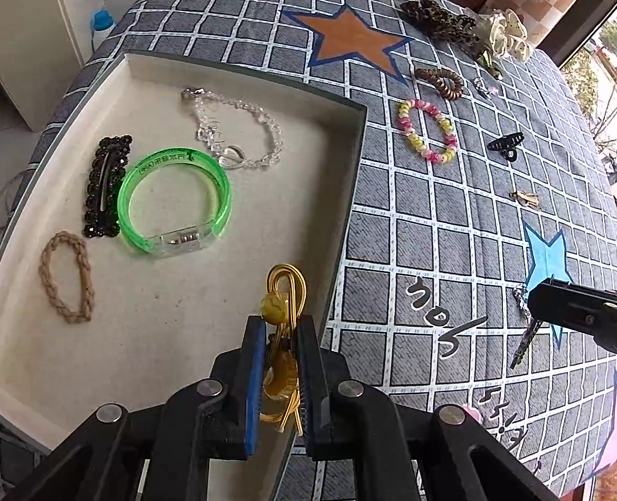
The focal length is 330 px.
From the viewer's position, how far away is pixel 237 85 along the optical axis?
230 mm

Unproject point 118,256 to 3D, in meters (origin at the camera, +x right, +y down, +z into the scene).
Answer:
(-0.123, 0.005, 0.186)

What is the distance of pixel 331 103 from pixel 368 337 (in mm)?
173

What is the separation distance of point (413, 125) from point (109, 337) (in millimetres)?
306

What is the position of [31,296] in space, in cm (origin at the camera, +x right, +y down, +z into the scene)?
(-18.8, 3.4, 16.2)

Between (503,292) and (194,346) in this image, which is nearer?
(194,346)

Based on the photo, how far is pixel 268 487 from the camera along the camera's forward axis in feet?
0.494

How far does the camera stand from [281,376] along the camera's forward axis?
0.394 feet

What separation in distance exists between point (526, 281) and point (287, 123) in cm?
26.4

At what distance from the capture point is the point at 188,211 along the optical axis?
0.206m

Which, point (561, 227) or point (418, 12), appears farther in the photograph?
point (418, 12)

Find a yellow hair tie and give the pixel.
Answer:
[286,293]

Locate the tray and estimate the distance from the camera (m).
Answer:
[14, 282], 0.156 m

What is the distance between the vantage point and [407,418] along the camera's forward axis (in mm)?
75

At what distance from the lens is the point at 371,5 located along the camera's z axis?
34.8 cm

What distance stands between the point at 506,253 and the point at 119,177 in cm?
33.0

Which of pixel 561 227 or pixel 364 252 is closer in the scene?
pixel 364 252

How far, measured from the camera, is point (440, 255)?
24.7 centimetres

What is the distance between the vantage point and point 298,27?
0.296 m
